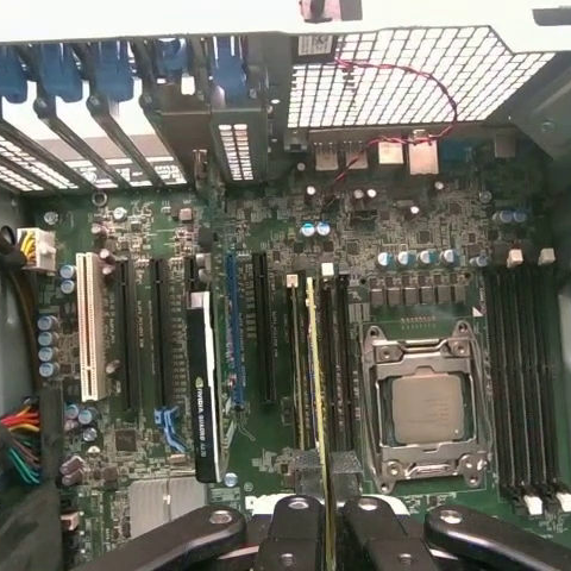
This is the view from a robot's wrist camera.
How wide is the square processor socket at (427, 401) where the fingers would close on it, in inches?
About 1.7 in

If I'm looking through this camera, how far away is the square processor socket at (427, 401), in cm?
About 28.4 cm

